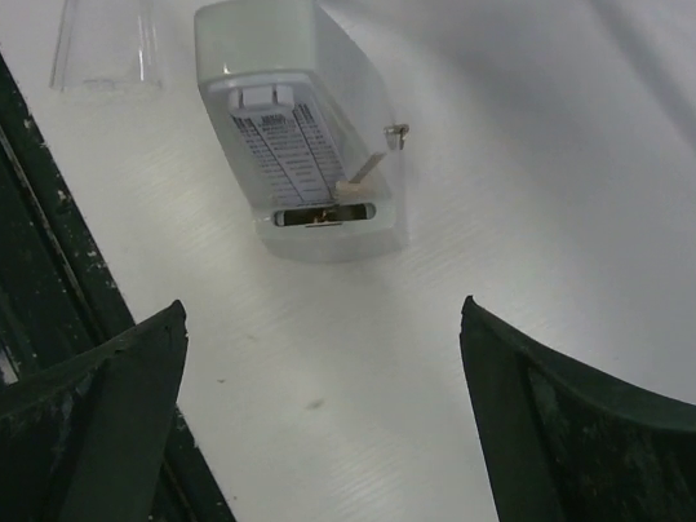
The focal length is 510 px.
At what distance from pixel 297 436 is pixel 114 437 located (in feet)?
0.835

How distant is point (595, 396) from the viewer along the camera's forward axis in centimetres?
8.1

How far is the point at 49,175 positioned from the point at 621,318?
1.351ft

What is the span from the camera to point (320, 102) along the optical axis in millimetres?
160

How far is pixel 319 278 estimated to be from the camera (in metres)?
0.343

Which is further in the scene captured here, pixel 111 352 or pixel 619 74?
pixel 619 74

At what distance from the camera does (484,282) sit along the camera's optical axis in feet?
1.089

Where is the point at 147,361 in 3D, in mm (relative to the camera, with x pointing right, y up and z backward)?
(-47, -23, -118)

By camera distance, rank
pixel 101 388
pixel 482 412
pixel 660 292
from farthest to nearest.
pixel 660 292, pixel 482 412, pixel 101 388

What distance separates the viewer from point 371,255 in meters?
0.340

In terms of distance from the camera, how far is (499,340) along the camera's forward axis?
0.372ft

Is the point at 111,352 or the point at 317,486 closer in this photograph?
the point at 111,352

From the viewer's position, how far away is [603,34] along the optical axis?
1.085 feet

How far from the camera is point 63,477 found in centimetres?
8.3

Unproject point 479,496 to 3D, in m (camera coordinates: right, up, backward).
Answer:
(0.085, -0.151, -0.327)

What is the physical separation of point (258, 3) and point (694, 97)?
0.307 m

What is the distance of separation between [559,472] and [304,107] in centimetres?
12.4

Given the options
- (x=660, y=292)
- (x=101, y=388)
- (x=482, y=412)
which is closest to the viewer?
(x=101, y=388)

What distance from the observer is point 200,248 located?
352 mm

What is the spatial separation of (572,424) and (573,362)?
0.022 meters

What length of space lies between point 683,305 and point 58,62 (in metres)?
0.463

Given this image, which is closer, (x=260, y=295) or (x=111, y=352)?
(x=111, y=352)

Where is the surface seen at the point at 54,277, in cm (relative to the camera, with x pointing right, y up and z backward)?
(-21.3, -1.2, -36.3)
